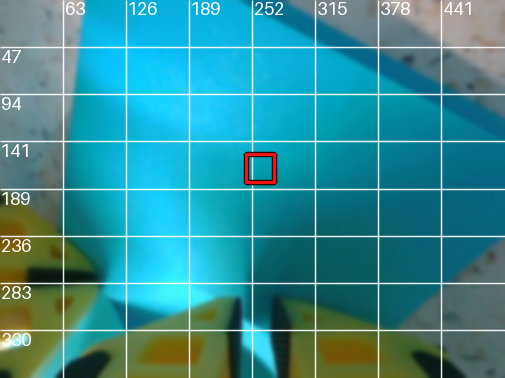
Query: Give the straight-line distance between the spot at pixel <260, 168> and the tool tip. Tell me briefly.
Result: The gap from the gripper tips to the spot at pixel <260, 168> is around 0.040 m.
